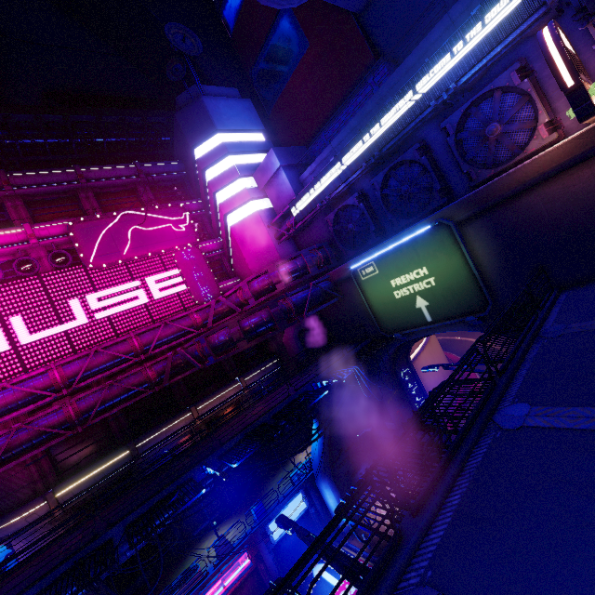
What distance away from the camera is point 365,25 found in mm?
24859

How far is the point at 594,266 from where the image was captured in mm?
12602

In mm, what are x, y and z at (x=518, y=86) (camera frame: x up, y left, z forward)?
(9849, -10327, 13914)

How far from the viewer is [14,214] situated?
23531 millimetres

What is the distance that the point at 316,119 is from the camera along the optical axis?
30531mm

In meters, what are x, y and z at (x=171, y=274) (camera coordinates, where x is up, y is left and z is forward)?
(2.08, 11.53, 27.22)

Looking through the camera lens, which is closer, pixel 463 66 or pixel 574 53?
pixel 574 53

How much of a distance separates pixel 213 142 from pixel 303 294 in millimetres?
19423

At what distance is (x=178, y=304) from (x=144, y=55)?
35.9 meters

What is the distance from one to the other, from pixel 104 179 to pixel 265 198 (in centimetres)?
1492

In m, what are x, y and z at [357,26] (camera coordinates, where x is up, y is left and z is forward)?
(22.42, -4.96, 24.61)

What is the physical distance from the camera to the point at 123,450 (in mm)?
22391

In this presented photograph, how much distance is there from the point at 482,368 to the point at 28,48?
253ft

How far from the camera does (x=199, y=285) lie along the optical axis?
28.3 meters

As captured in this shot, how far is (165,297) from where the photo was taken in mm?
26375

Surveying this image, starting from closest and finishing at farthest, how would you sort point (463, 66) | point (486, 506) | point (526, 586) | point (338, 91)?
point (526, 586), point (486, 506), point (463, 66), point (338, 91)

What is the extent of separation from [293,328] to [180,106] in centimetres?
2574

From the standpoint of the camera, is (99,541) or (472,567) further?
(99,541)

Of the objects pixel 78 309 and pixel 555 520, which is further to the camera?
pixel 78 309

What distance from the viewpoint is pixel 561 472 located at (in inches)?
207

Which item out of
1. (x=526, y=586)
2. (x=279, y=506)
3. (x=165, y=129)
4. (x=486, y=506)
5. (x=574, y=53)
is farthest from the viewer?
(x=165, y=129)

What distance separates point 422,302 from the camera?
1827 centimetres

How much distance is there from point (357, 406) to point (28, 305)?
2683cm
